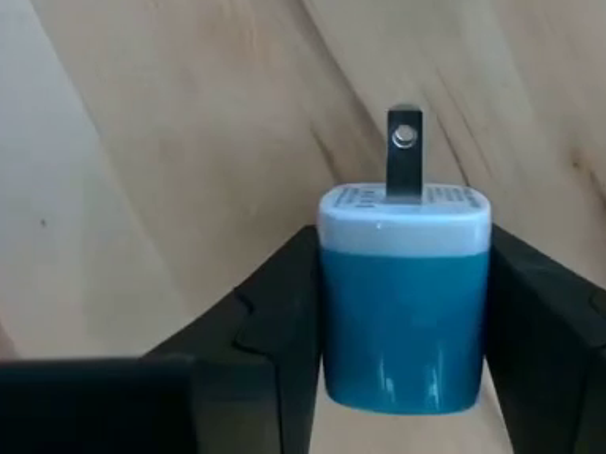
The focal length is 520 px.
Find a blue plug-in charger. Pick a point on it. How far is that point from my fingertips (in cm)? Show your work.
Where the fingertips would meet: pixel (408, 252), depth ≈ 10.9 cm
Blue plug-in charger: pixel (404, 230), depth ≈ 8.1 cm
Forward = object depth − fingertip depth = 8.1 − 10.9 = -2.8 cm
Right of the fingertips ≈ -0.3 cm
Down from the fingertips ≈ -0.8 cm
Total distance = √(forward² + right² + down²) = √((-2.8)² + (-0.3)² + (-0.8)²) = 2.9 cm
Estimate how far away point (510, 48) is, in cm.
10.7
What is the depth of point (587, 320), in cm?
6.6
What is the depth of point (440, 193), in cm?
9.5
